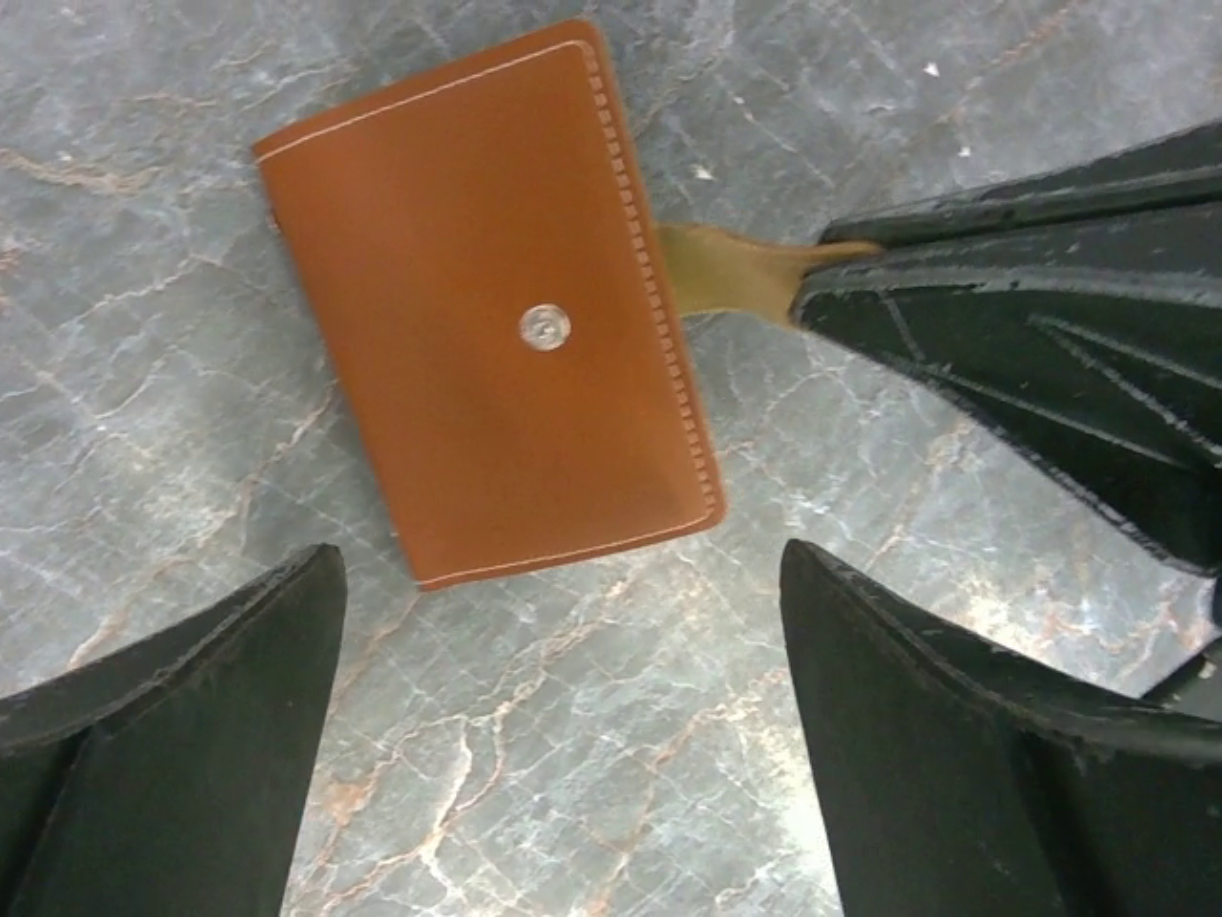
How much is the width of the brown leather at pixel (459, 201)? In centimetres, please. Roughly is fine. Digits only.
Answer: 7
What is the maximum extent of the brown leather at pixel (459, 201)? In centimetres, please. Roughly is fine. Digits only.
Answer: 10
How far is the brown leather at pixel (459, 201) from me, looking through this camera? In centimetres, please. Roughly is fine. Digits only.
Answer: 16
